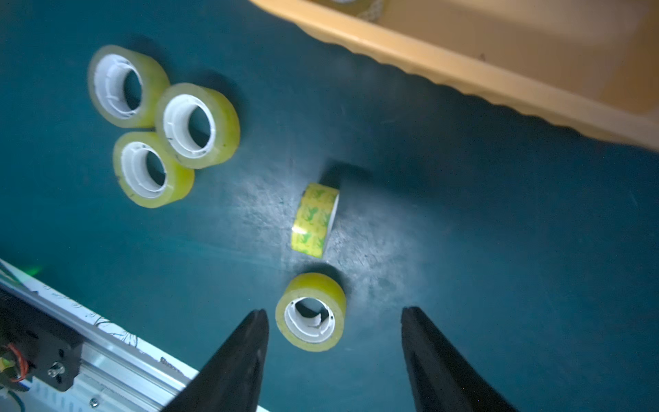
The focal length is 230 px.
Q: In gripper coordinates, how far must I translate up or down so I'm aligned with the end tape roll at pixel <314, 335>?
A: down by 6.7 centimeters
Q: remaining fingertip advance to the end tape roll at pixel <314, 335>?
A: approximately 4.5 centimeters
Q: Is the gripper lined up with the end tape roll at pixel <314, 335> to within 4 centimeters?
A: no
